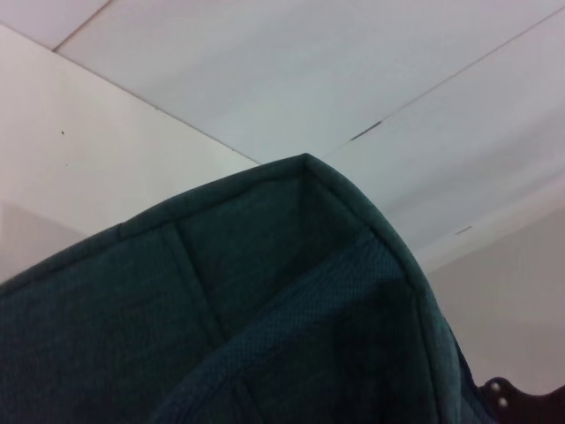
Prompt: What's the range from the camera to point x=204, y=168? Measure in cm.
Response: I'd say 53.4 cm.

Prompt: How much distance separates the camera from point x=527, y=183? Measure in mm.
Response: 1119 mm or so.

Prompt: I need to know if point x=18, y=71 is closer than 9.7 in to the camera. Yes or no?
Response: no

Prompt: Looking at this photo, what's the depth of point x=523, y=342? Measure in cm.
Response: 153.3 cm, roughly.

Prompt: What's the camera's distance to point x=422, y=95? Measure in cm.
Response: About 64.0 cm from the camera.

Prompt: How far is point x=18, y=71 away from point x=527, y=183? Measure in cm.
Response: Around 102.4 cm.

